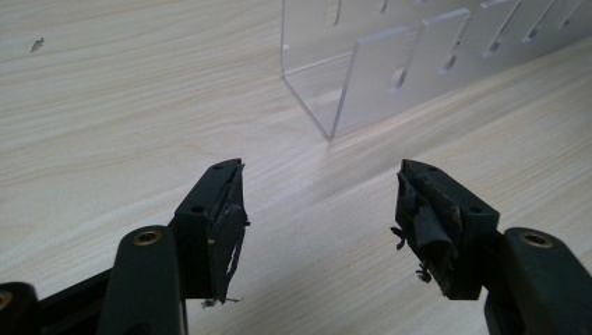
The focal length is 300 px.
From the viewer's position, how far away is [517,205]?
6.68 inches

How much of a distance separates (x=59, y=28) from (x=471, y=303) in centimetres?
32.4

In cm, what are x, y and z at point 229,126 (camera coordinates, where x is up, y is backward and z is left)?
(2.6, -18.8, 4.1)

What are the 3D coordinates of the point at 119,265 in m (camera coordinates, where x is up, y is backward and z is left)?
(-0.019, -0.057, 0.034)

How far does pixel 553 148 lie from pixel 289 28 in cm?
18.6

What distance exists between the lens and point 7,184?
0.515 ft

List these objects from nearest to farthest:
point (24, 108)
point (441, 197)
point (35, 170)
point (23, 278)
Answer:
point (441, 197) → point (23, 278) → point (35, 170) → point (24, 108)

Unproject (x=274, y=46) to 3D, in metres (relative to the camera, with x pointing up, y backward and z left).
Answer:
(0.094, -0.234, 0.017)

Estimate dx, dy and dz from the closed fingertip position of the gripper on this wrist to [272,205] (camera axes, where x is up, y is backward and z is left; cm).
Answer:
(-1.3, -4.7, 2.2)

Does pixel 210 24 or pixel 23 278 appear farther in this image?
pixel 210 24

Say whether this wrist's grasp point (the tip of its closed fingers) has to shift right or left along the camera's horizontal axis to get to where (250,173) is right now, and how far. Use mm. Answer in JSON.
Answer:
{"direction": "left", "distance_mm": 35}

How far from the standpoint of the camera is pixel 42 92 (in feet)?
0.634

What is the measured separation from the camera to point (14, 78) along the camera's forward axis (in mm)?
198

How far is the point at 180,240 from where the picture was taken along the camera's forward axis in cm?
7.0

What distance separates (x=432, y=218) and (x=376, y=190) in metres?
0.089

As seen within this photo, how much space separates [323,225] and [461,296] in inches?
3.39

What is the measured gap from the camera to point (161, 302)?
0.049m

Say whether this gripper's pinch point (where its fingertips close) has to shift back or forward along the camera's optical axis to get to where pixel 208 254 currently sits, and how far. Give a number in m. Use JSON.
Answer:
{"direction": "back", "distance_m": 0.044}

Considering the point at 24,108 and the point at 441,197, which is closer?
the point at 441,197

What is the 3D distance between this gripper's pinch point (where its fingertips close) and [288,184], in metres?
0.056

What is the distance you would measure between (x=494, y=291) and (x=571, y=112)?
224 millimetres

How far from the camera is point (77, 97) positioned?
193mm

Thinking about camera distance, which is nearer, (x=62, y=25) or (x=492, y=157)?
(x=492, y=157)

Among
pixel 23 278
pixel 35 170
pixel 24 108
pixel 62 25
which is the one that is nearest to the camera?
pixel 23 278

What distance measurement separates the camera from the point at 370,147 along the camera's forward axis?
18.6 centimetres

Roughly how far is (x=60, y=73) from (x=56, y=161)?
0.248 feet

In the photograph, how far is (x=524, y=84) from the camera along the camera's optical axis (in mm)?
229
